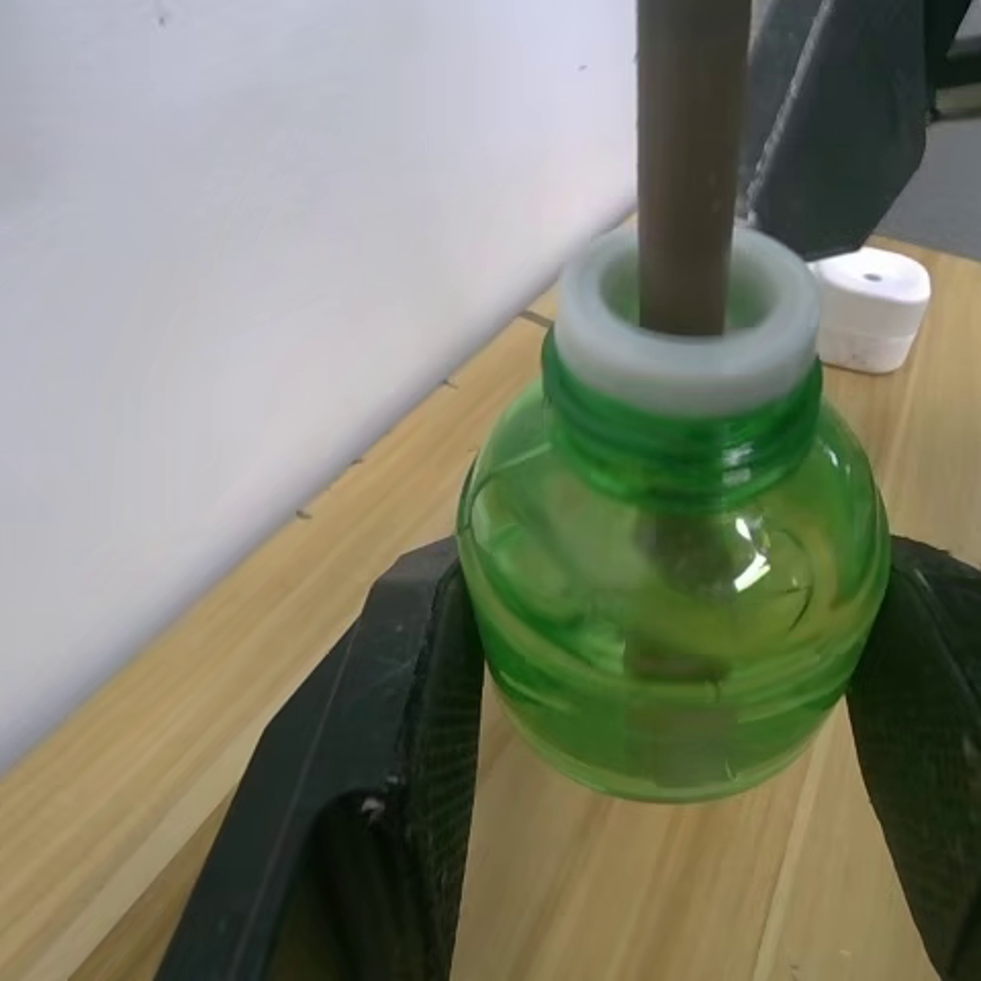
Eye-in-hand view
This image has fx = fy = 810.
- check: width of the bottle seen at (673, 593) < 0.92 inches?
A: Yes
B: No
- B
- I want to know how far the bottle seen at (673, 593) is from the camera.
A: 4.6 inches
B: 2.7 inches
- B
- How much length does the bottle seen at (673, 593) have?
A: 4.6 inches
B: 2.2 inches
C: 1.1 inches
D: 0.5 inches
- B
